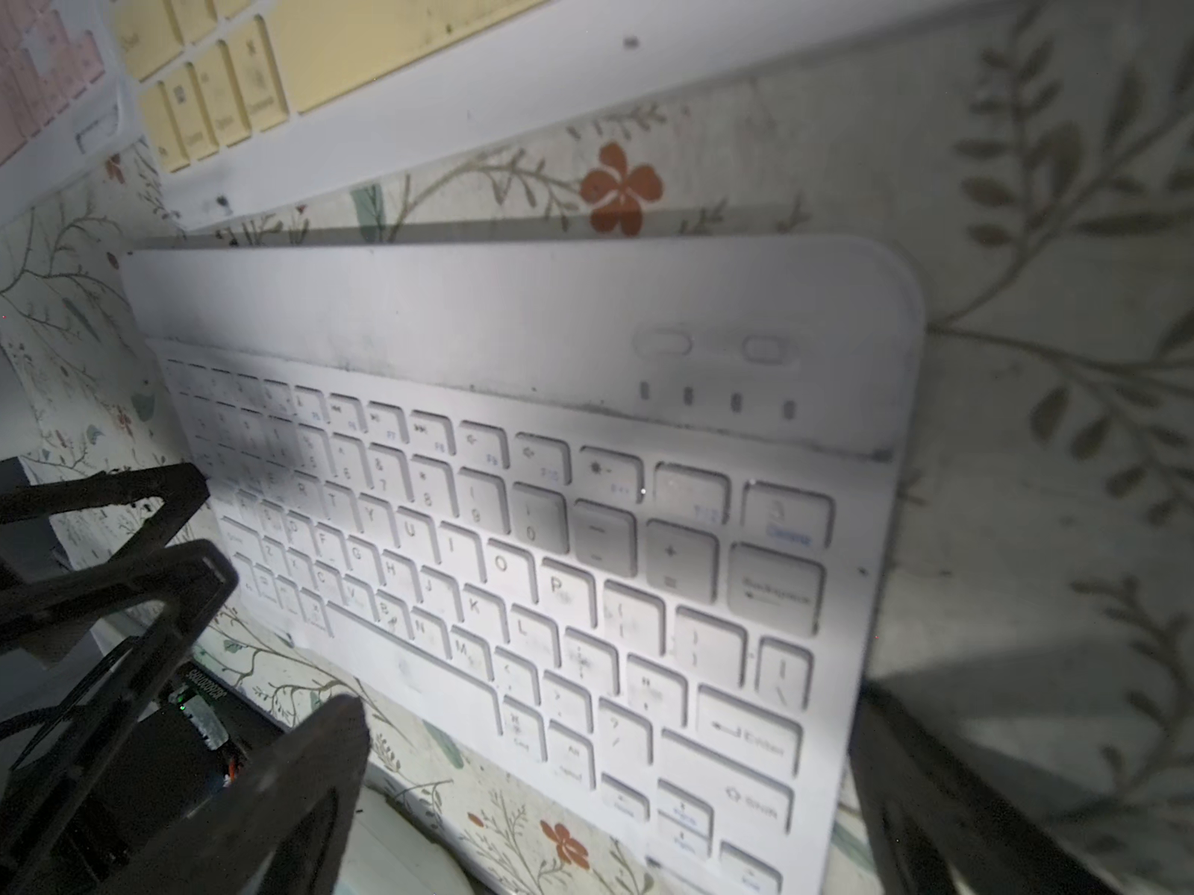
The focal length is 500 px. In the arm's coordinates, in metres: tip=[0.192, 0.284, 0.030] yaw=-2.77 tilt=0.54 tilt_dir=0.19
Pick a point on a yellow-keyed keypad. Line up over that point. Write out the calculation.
Yellow-keyed keypad: pixel (213, 66)
Where the gripper would land: (663, 651)
Error right in the picture ~ -0.120 m
Error up in the picture ~ 0.116 m
Picture right, in the arm's axes = (cos(yaw), sin(yaw)) = (cos(-2.77), sin(-2.77)) = (-0.932, -0.363)
Picture up, in the arm's axes = (-sin(yaw), cos(yaw)) = (0.363, -0.932)
Move = error right * picture right + error up * picture up = -0.120 * (-0.932, -0.363) + 0.116 * (0.363, -0.932) = (0.154, -0.065) m
Goal = tip + move = (0.192, 0.284) + (0.154, -0.065) = (0.346, 0.219) m
Length of the move = sqrt(0.154**2 + (-0.065)**2) = 0.167 m
Lined up before the move (within 0.02 m)? 0.167 >= 0.02, so no
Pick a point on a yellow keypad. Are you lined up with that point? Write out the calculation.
Yellow keypad: pixel (164, 141)
Where the gripper would land: (663, 651)
Error right in the picture ~ -0.155 m
Error up in the picture ~ 0.103 m
Picture right, in the arm's axes = (cos(yaw), sin(yaw)) = (cos(-2.77), sin(-2.77)) = (-0.932, -0.363)
Picture up, in the arm's axes = (-sin(yaw), cos(yaw)) = (0.363, -0.932)
Move = error right * picture right + error up * picture up = -0.155 * (-0.932, -0.363) + 0.103 * (0.363, -0.932) = (0.182, -0.040) m
Goal = tip + move = (0.192, 0.284) + (0.182, -0.040) = (0.374, 0.244) m
Length of the move = sqrt(0.182**2 + (-0.040)**2) = 0.186 m
Lined up (within 0.02 m)? 0.186 >= 0.02, so no
